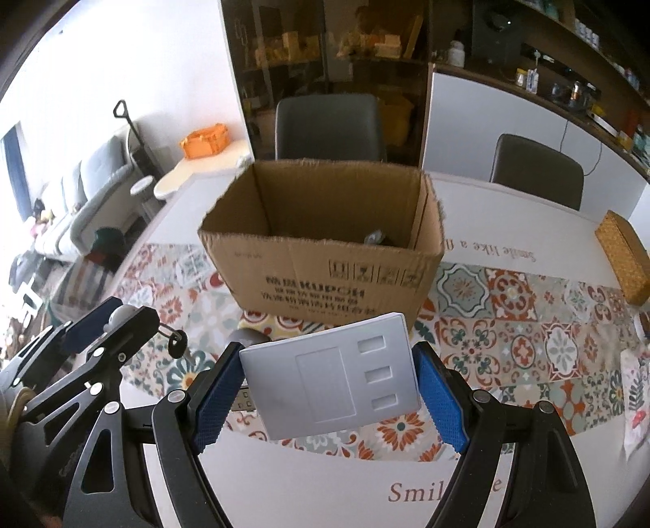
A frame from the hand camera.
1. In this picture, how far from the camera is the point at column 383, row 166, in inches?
11.0
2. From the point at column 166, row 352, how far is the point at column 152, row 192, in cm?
142.0
